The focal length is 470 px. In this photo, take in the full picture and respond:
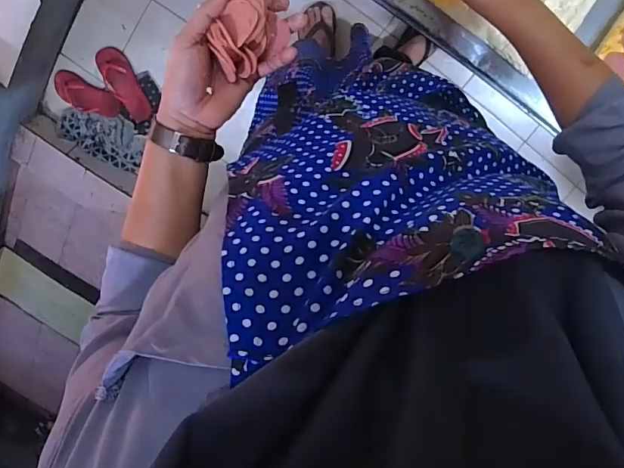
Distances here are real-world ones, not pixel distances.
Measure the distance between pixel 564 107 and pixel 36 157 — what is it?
1425 millimetres

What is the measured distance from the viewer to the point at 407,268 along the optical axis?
0.193 metres

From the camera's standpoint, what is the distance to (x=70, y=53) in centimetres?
120.9

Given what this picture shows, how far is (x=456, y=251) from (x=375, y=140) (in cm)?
14.8

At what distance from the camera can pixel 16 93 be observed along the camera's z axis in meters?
1.080

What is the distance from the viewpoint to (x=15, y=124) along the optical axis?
1198 mm

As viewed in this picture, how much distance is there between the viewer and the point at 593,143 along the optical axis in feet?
1.059

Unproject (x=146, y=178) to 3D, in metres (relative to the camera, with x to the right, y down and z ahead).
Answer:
(-0.143, -0.043, 0.380)

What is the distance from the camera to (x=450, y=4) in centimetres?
44.6

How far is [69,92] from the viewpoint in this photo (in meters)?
1.269

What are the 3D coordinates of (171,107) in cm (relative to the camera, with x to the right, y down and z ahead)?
(-12.1, -10.2, 37.0)

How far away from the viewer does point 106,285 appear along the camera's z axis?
393 millimetres

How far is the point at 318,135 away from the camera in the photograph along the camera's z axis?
328 mm

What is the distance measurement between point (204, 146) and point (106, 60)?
1052 mm

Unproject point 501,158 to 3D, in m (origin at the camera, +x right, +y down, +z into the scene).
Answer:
(0.143, -0.055, 0.329)
